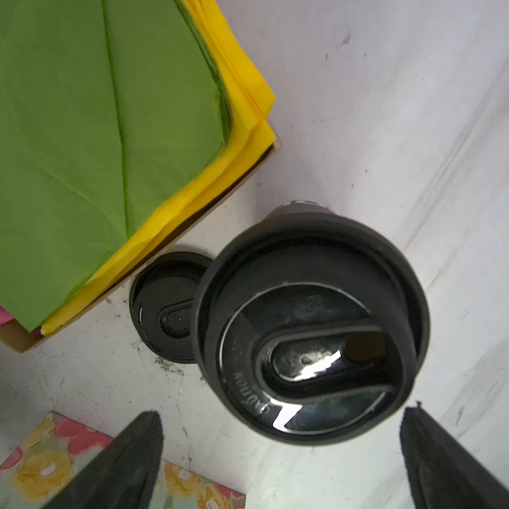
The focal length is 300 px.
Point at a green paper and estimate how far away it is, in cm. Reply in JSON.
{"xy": [44, 116], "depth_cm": 15.2}
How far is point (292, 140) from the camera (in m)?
0.19
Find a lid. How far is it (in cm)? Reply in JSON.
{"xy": [164, 287], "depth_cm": 21.4}
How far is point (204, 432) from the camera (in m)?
0.28
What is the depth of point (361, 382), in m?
0.10
